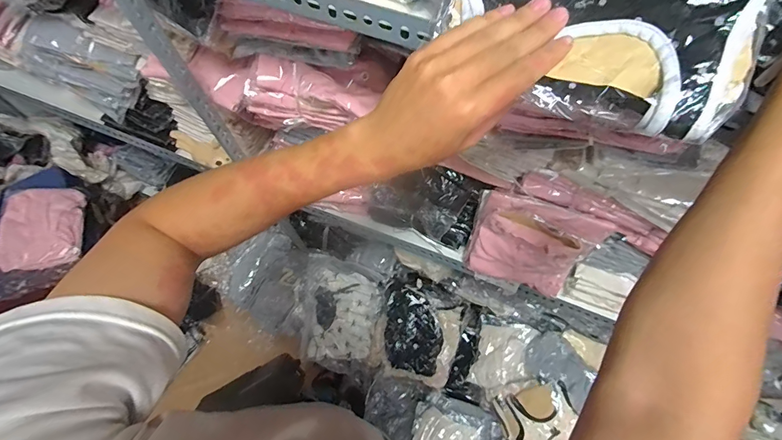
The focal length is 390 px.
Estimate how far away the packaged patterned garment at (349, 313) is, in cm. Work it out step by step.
Opposite edges: (346, 261), (344, 373)
True size ~ 36.3 cm
Apparent size = sqrt((346 - 344)**2 + (373 - 261)**2) = 112 px
Distance = focal length * true size / apparent size = 390 * 36.3 / 112 = 126.4 cm
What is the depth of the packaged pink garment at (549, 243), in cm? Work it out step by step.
Opposite edges: (483, 193), (610, 235)
True size ~ 26.8 cm
Apparent size = sqrt((610 - 483)**2 + (235 - 193)**2) = 134 px
Distance = focal length * true size / apparent size = 390 * 26.8 / 134 = 78.0 cm
